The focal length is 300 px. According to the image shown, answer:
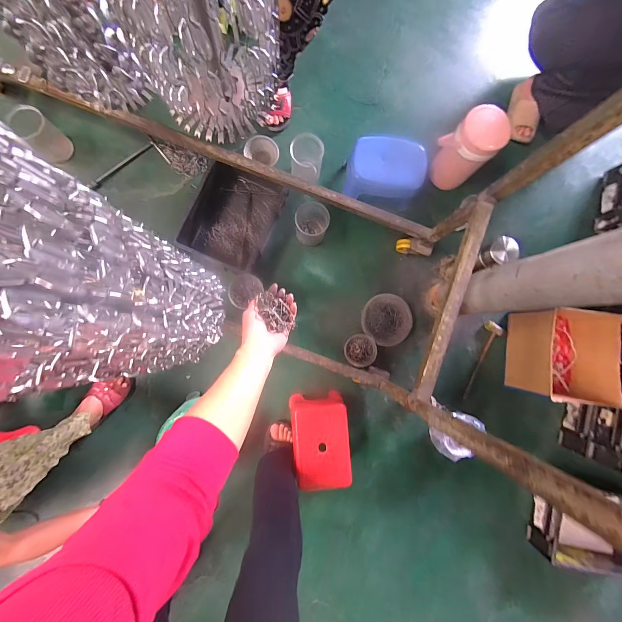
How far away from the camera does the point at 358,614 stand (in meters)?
0.98

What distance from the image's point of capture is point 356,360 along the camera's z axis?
994 mm

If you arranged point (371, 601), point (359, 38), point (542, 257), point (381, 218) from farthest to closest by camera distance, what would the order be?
point (359, 38), point (371, 601), point (381, 218), point (542, 257)

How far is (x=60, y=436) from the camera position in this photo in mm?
684

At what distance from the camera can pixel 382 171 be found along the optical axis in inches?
37.72

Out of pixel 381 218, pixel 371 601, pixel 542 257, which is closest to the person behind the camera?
pixel 542 257

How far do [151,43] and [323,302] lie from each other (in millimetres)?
772

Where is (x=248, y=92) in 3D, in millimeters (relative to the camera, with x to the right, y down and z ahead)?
(-104, -363, 504)

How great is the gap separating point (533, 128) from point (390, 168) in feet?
1.89

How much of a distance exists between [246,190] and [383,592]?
143.0 centimetres

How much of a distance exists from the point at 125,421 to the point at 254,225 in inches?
29.94

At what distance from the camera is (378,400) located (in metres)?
1.02

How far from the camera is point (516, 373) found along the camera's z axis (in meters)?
1.02

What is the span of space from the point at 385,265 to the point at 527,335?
505 mm

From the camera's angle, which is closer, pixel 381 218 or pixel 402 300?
pixel 381 218

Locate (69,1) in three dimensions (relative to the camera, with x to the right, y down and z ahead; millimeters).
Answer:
(-383, -492, 482)

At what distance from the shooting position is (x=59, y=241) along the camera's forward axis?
216mm

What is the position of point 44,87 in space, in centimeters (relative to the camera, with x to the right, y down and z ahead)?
(-78.0, -65.3, 88.8)

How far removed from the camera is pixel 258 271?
1.01m

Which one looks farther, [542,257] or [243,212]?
[243,212]

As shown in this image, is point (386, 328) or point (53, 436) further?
point (386, 328)

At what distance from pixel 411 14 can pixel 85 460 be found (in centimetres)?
185.9

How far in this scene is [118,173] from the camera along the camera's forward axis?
3.319 ft
